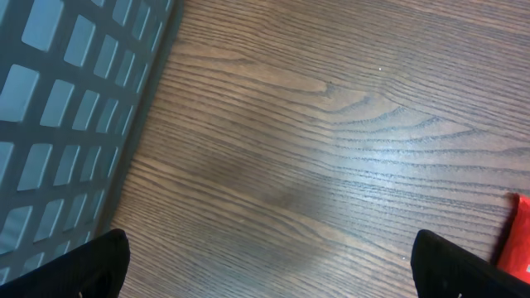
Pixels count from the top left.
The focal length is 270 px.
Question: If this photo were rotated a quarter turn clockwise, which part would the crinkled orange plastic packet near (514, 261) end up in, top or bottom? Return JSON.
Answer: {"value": "bottom"}

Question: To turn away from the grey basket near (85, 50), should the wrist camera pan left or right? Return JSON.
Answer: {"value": "right"}

